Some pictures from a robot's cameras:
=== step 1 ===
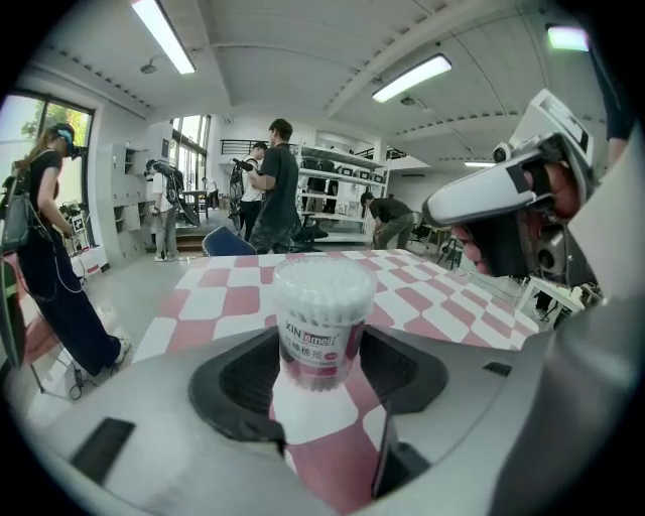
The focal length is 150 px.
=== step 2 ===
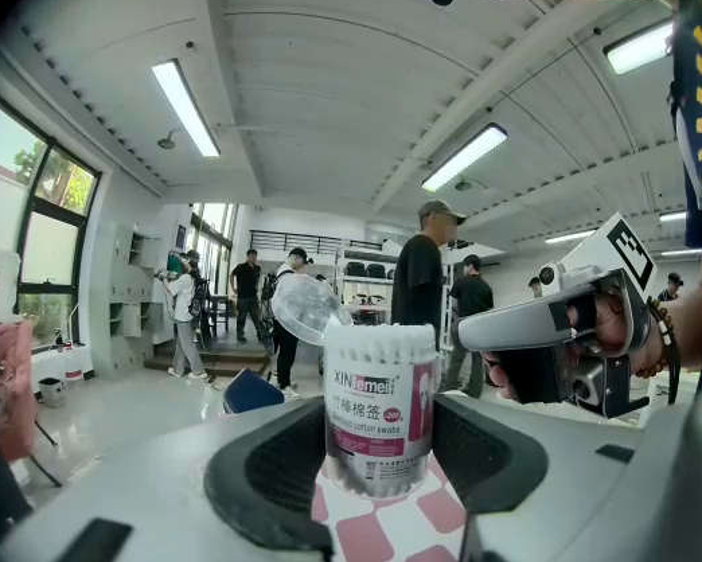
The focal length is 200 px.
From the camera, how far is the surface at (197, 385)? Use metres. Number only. 2.07
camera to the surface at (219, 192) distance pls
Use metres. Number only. 3.09
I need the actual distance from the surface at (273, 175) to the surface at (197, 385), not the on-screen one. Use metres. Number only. 3.08
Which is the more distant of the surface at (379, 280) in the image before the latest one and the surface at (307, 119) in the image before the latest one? surface at (307, 119) in the image before the latest one
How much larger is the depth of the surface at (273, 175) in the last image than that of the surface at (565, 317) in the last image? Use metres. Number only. 2.87
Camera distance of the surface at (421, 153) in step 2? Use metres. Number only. 2.00
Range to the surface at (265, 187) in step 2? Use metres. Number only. 3.23
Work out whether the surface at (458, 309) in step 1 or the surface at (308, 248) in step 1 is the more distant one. surface at (308, 248) in step 1
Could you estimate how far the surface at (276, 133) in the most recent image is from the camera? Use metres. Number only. 2.07
